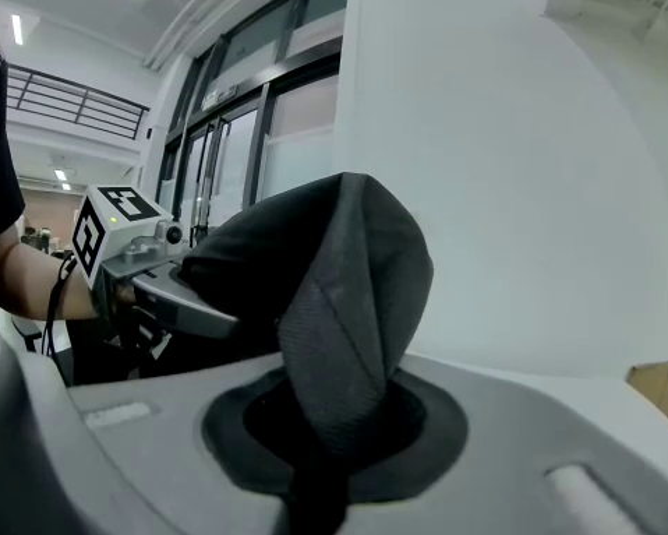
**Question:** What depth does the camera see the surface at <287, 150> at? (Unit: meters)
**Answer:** 1.47 m.

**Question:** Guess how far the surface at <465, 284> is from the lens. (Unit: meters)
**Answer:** 0.71 m.

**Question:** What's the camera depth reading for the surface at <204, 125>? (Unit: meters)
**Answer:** 2.00 m.

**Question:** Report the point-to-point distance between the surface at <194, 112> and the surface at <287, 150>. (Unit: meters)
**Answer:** 2.12 m.

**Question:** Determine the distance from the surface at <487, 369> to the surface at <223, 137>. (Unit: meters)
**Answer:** 2.75 m.

